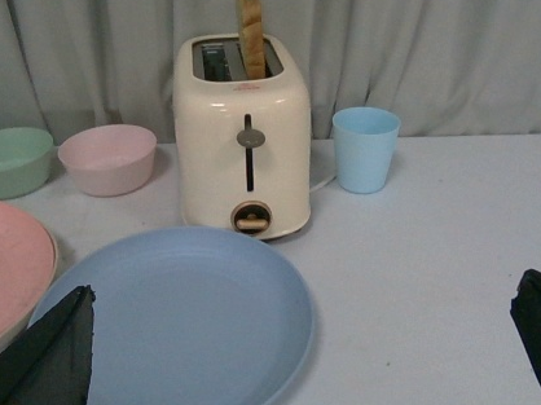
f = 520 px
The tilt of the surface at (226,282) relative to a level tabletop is 3°.
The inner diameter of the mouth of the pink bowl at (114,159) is 4.2 in.
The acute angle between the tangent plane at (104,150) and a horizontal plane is 56°.
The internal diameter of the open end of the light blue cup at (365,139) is 2.9 in.
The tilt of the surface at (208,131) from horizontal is 83°.
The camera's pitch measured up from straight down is 55°.
